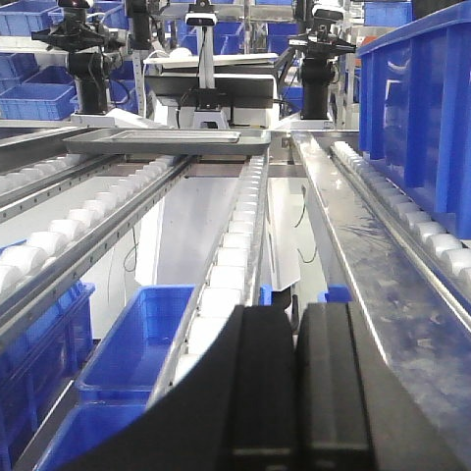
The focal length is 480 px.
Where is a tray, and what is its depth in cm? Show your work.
Location: (104, 141)
Edges: (64, 141), (269, 142)
Apparent size = sqrt((269 - 64)^2 + (142 - 141)^2) = 205 px
Actual size: about 34.7 cm
Depth = focal length * actual size / apparent size = 480 * 34.7 / 205 = 81.2 cm
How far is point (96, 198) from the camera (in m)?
0.508
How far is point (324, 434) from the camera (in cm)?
7.1
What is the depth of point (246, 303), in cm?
30.9
